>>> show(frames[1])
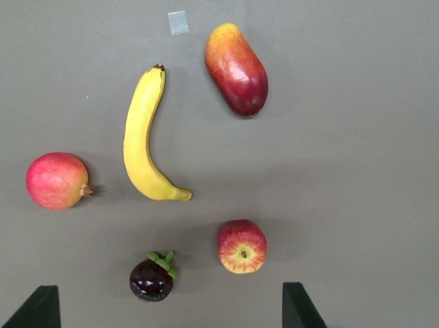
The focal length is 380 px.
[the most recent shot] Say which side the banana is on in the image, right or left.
Left.
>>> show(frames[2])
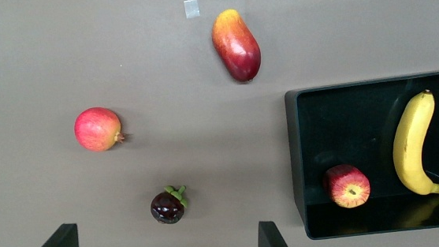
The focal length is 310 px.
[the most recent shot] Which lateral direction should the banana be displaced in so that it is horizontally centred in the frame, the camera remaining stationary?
Left.
